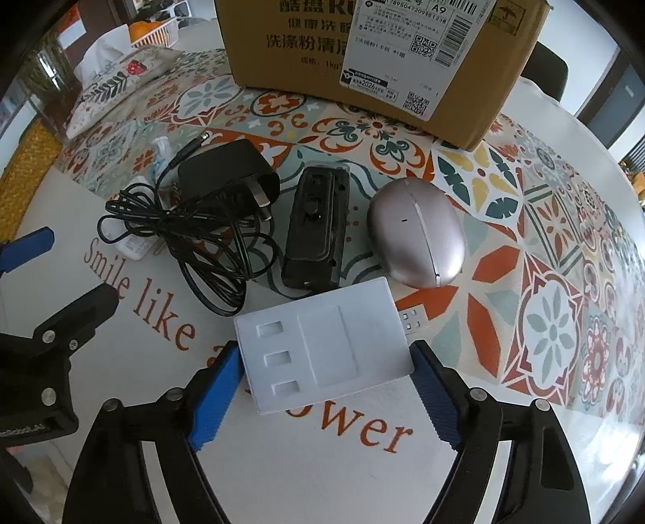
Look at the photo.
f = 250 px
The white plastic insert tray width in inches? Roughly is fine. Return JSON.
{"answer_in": 2}
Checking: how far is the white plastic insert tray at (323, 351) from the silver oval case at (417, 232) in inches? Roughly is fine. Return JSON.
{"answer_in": 3}
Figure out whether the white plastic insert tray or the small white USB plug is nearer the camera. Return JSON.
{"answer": "white plastic insert tray"}
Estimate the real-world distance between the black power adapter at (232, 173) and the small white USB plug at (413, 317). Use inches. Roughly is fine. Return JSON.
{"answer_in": 5}
